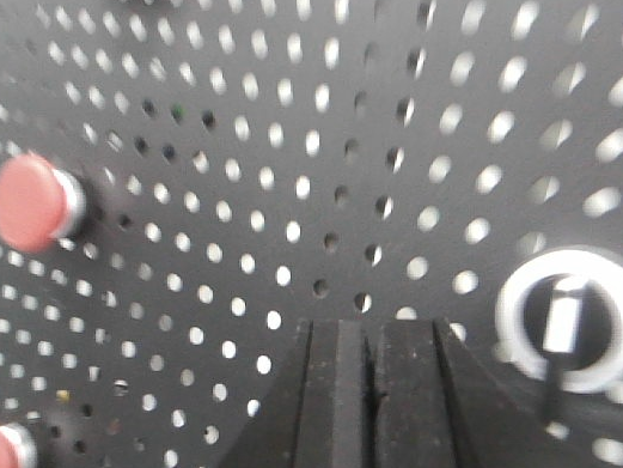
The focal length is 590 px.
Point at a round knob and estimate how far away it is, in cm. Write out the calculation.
Pixel: (38, 200)
Opposite edges: (10, 244), (56, 170)
Span in the image = √((56 − 10)² + (244 − 170)²) = 87 px
Physical span ≈ 3.7 cm
Depth = focal length × physical span ÷ span in the image = 590 × 3.7 ÷ 87 = 25.1 cm
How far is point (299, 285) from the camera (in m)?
0.204
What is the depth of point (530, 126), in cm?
17.5
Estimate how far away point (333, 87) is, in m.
0.201
